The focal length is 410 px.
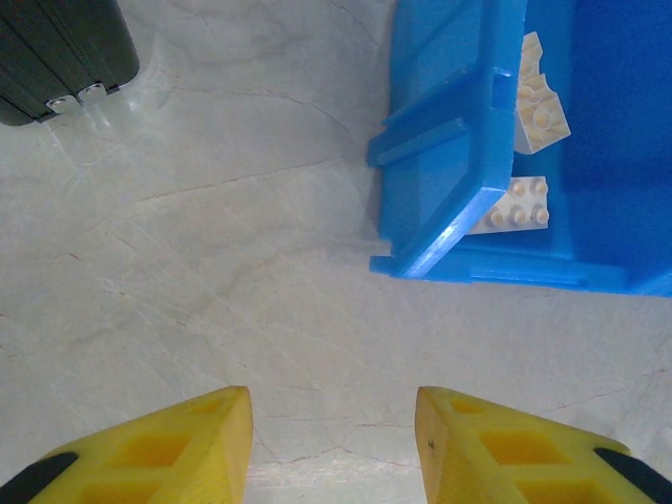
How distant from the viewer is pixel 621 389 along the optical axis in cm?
30.2

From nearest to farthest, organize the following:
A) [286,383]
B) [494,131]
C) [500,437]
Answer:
[500,437]
[494,131]
[286,383]

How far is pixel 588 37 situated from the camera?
0.263 m

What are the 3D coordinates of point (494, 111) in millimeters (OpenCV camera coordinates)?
(53, -46, 133)

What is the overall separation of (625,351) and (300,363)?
0.807 ft

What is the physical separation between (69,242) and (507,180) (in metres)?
0.194

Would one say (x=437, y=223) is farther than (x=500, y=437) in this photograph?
Yes

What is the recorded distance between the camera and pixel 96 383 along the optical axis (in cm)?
20.1

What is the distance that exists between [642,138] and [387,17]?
6.22 inches

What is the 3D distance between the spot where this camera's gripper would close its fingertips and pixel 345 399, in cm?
15.5

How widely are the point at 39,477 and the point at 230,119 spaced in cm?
18.9

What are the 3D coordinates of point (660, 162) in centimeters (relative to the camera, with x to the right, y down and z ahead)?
(17.4, -4.8, 21.5)

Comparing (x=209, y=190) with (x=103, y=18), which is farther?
(x=209, y=190)

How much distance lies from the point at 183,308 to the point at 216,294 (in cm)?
1.8

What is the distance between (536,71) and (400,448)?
23.9cm

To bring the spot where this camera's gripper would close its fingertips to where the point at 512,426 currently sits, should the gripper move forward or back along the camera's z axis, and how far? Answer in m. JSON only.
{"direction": "back", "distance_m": 0.022}

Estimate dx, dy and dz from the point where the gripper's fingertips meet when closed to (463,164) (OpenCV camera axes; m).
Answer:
(0.046, -0.066, 0.052)

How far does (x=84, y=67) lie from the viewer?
5.97 inches

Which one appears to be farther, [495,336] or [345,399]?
[495,336]

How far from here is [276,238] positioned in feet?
0.737

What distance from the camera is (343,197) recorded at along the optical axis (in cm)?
23.5

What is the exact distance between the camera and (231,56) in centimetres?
21.4

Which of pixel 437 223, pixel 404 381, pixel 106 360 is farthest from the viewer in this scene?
pixel 404 381

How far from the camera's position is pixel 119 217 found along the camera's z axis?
20.2 centimetres

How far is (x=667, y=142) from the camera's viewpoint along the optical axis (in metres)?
0.213

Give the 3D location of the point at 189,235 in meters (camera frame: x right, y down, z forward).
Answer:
(-0.072, -0.009, 0.212)

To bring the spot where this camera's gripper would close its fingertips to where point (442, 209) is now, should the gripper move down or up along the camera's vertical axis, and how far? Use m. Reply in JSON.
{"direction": "up", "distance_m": 0.051}
